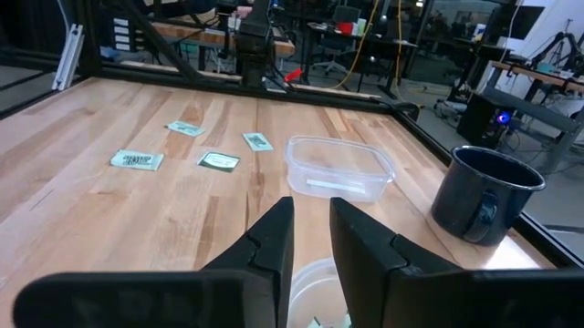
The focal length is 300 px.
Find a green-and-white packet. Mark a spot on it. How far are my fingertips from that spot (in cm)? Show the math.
Where the fingertips would meet: at (317, 215), depth ≈ 10.9 cm
Green-and-white packet: at (130, 159), depth ≈ 39.6 cm
Forward = object depth - fingertip depth = 39.6 - 10.9 = 28.7 cm
Right of the fingertips ≈ -22.2 cm
Down from the fingertips ≈ -2.5 cm
Straight-line distance = √(forward² + right² + down²) = √(28.7² + (-22.2)² + (-2.5)²) = 36.4 cm
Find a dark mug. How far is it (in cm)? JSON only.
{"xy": [489, 185], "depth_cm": 31.6}
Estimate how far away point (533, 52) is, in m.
3.49
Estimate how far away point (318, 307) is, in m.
0.23
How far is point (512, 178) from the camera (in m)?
0.36
